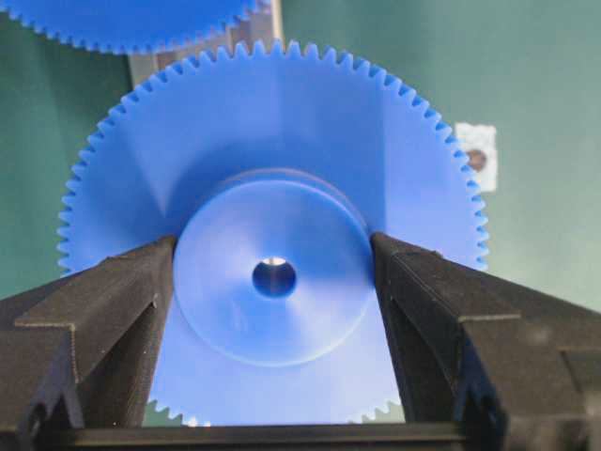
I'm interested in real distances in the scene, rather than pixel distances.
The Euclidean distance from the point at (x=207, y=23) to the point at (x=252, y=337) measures five inches.
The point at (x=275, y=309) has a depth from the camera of six inches.
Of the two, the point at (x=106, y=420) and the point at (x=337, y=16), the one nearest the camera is the point at (x=106, y=420).
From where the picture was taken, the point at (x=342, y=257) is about six inches away.
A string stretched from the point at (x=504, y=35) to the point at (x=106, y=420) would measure nine inches.
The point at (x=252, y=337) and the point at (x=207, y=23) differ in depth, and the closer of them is the point at (x=252, y=337).
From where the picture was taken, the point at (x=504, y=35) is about ten inches away.
